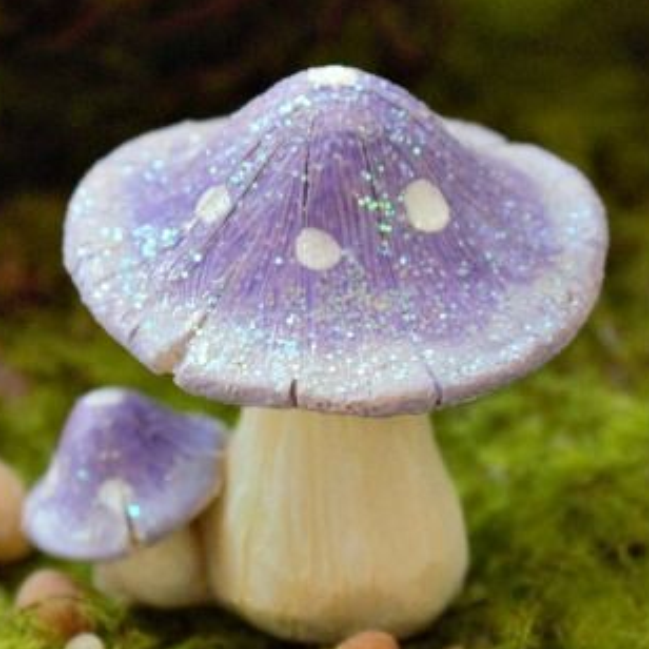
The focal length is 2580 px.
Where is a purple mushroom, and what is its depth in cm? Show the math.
Position in the image: (336, 323)
Opposite edges: (327, 70), (348, 631)
Span in pixels = √((348 - 327)² + (631 - 70)²) = 561 px
Physical span ≈ 5.6 cm
Depth = focal length · physical span / span in pixels = 2580 · 5.6 / 561 = 25.8 cm
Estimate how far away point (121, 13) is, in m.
0.316
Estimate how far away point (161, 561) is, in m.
0.280
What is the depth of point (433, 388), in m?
0.247
